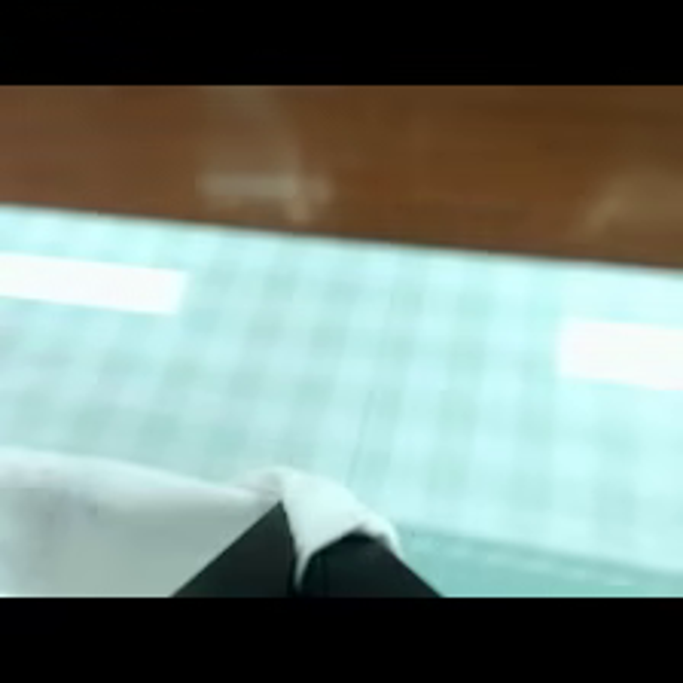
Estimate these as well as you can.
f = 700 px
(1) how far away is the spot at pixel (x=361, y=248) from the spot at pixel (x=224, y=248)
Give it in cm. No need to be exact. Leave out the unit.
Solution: 18
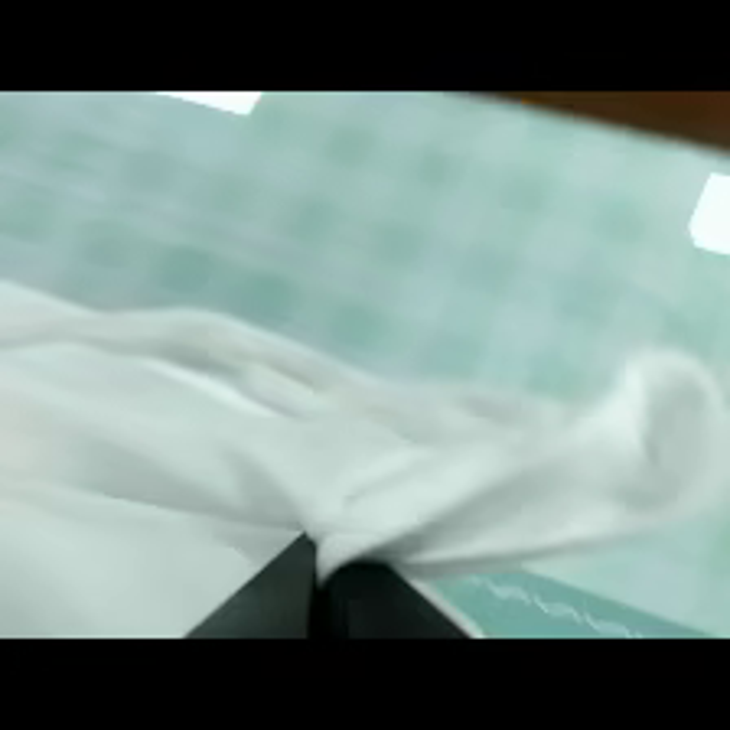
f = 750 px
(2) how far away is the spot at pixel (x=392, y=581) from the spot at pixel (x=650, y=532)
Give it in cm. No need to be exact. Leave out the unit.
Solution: 45
